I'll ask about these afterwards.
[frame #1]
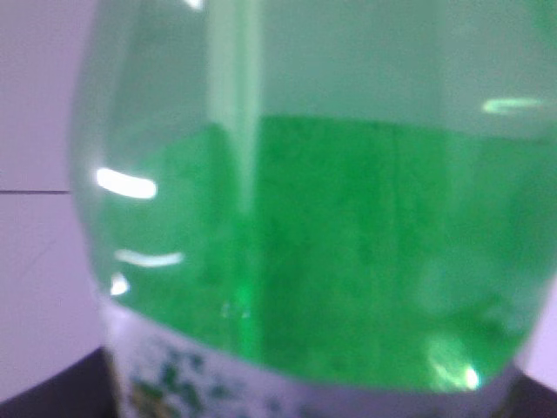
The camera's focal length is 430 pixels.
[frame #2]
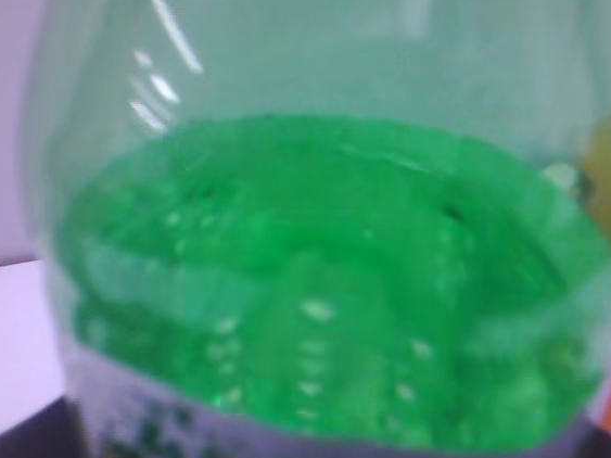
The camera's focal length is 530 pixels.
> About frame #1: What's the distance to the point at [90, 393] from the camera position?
The z-distance from the camera to the point at [90, 393] is 2.6 inches.
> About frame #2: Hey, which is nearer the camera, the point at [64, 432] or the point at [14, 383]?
When the point at [64, 432] and the point at [14, 383] are compared by distance to the camera, the closer is the point at [64, 432].
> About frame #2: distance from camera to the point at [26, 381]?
The range from the camera to the point at [26, 381] is 6.8 inches.
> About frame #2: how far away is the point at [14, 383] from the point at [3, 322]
A straight line from the point at [3, 322] to the point at [14, 383] would be 1.2 inches long.
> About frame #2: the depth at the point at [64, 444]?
Along the camera's viewing axis, the point at [64, 444] is 2.6 inches out.
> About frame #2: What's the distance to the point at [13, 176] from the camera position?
From the lens, the point at [13, 176] is about 10.4 inches away.
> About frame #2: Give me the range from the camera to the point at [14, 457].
The estimated depth of the point at [14, 457] from the camera is 2.6 inches.
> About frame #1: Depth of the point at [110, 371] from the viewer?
Looking through the camera, the point at [110, 371] is about 2.9 inches away.
